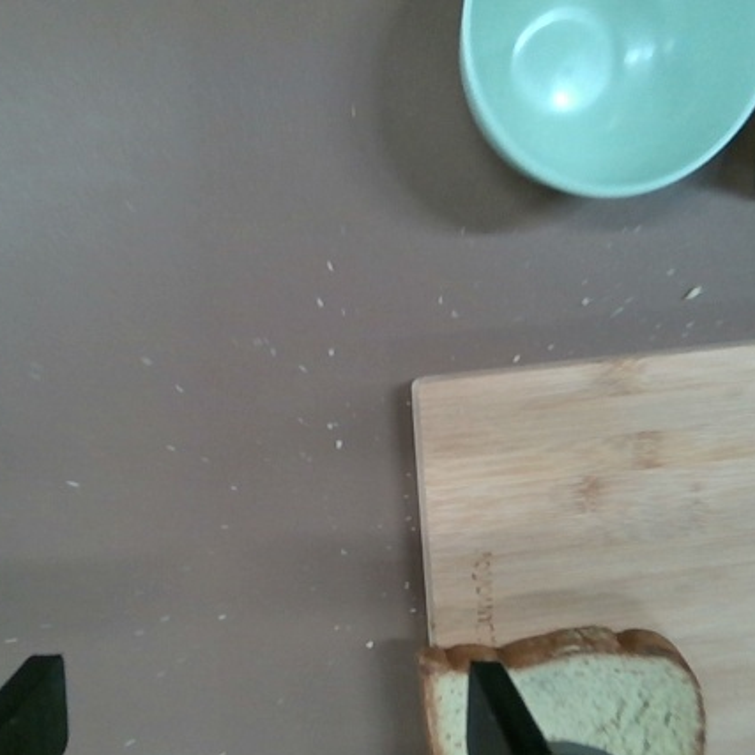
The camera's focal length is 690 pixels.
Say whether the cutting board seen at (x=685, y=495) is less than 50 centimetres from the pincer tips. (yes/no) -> Yes.
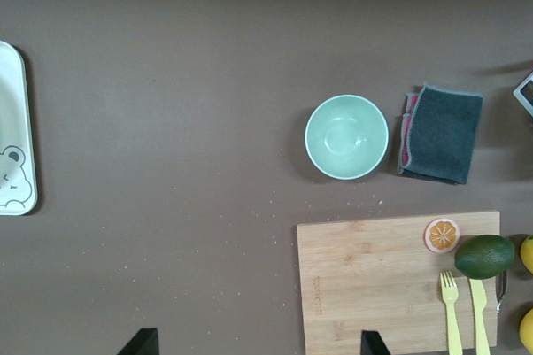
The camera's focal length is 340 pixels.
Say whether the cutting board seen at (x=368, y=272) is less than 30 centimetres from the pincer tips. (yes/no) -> No.
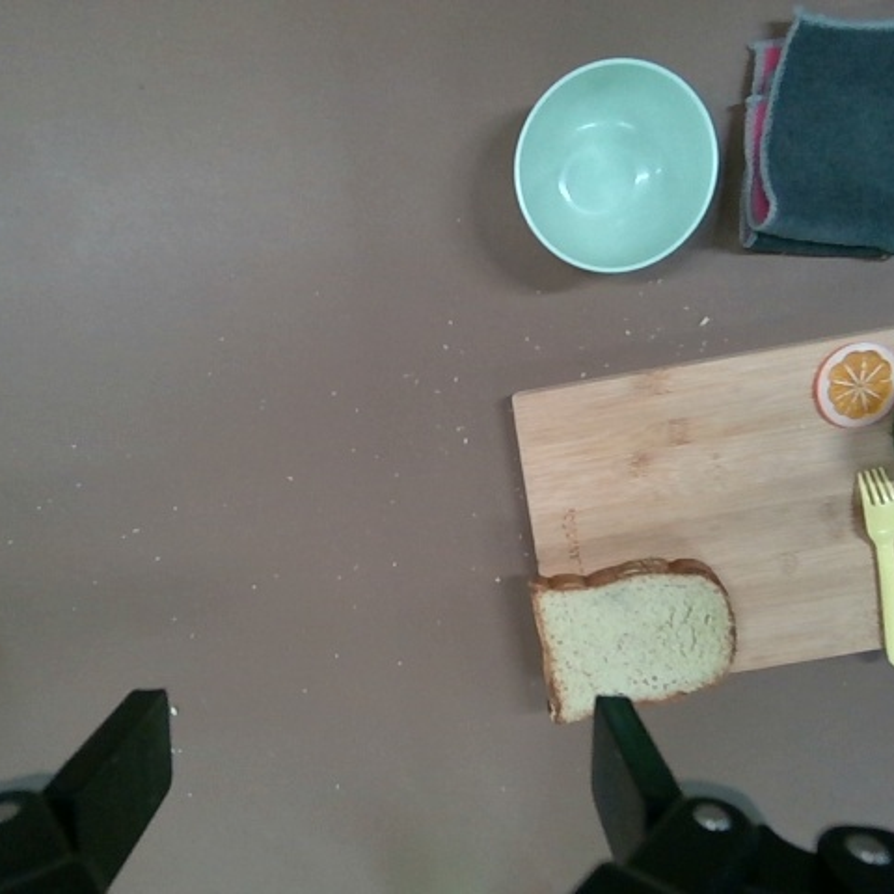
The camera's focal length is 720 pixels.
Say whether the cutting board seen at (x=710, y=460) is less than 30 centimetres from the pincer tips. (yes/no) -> No.
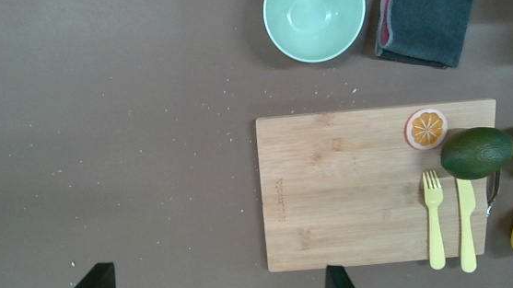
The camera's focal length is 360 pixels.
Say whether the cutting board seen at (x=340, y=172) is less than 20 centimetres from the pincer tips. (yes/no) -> No.
